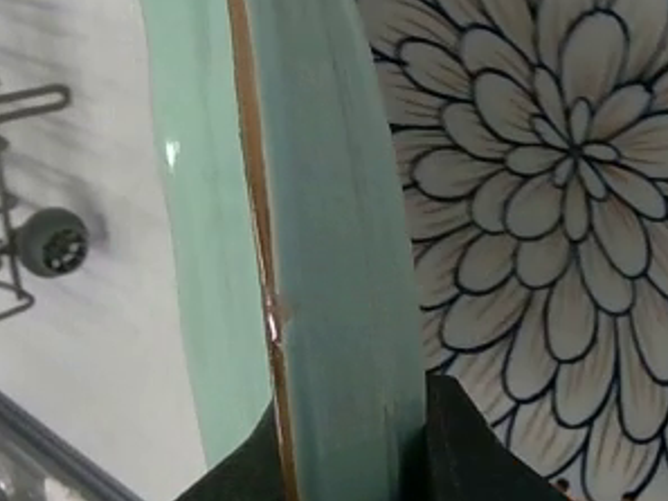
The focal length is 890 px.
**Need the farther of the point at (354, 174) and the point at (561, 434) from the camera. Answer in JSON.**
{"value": "point at (561, 434)"}

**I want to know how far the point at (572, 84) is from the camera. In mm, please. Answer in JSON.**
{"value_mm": 211}

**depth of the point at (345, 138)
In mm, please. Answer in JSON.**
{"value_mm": 105}

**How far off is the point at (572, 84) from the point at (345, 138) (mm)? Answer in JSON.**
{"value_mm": 123}

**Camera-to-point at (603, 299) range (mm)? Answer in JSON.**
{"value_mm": 227}

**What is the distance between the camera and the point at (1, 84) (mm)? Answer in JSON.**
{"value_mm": 474}

